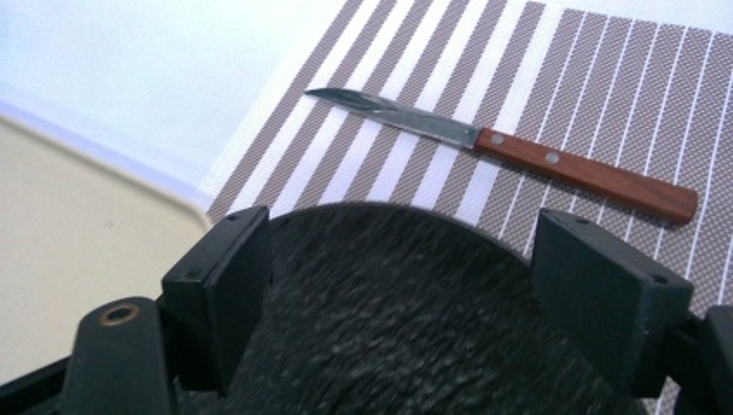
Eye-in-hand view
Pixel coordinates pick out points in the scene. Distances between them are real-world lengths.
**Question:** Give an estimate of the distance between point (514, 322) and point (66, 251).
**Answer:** Somewhere around 237mm.

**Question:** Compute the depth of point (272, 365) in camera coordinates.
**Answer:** It's about 160mm away.

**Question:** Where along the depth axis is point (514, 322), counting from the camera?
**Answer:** Around 146mm.

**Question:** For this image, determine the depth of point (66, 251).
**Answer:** Around 211mm.

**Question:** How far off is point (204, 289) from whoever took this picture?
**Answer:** Estimated at 65mm.

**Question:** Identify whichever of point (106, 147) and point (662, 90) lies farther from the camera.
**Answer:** Farther: point (106, 147)

